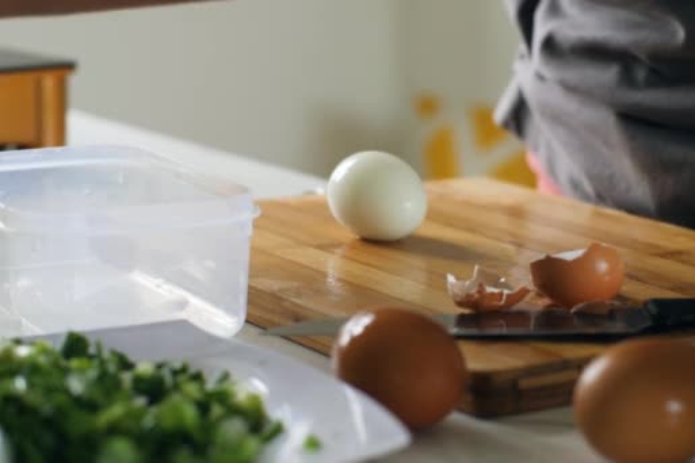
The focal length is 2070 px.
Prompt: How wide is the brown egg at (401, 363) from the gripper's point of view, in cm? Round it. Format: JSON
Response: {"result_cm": 5}

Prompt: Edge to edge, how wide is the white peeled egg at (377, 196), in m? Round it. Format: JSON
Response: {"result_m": 0.04}

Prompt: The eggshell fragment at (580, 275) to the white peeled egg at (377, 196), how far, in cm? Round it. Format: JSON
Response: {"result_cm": 17}

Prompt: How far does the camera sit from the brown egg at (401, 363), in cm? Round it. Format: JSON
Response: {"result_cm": 77}

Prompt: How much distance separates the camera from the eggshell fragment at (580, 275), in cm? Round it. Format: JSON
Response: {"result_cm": 92}

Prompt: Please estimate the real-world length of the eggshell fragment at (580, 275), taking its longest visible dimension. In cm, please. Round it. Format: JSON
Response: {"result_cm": 4}

